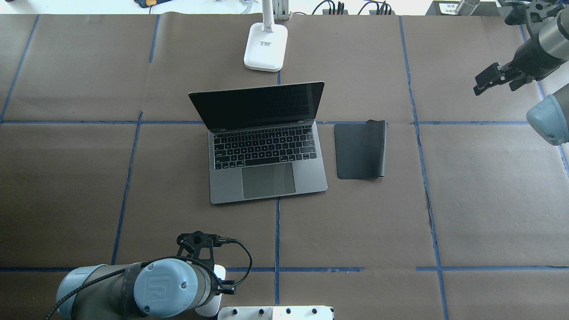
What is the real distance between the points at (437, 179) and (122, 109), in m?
0.911
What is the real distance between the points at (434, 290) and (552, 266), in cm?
30.7
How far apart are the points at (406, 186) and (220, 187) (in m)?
0.495
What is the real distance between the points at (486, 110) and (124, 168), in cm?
104.7
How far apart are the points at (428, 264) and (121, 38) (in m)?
1.112
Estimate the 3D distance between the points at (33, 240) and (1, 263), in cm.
8.8
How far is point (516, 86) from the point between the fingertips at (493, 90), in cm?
4.7
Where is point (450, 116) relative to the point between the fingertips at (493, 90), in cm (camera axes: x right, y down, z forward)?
-1.2, 3.9, 17.2
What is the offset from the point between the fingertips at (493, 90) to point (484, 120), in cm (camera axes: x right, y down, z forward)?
8.8, 4.9, 17.3
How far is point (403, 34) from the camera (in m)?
1.017
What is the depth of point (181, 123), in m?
0.895
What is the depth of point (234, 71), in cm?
96.1
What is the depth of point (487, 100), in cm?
93.5
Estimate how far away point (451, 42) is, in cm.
100.4
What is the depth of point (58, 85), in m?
0.936
